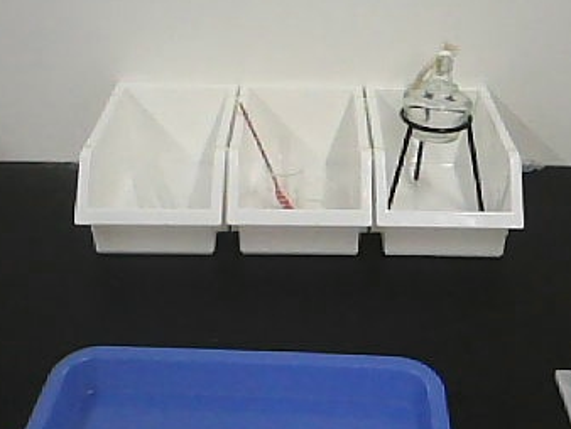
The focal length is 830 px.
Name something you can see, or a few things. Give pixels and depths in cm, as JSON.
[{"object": "black wire tripod stand", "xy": [409, 125], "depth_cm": 104.7}, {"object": "small glass beaker in bin", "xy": [286, 176], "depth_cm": 104.4}, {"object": "glass alcohol lamp", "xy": [440, 115], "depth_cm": 94.1}]
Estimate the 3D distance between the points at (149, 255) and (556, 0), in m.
0.567
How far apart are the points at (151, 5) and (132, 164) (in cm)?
21.0
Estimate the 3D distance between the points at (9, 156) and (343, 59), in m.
0.463
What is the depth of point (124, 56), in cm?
104.1
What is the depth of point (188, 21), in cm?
102.3
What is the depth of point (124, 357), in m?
0.728
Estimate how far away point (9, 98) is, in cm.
107.3
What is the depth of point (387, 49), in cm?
103.3
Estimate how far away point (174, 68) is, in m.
1.050
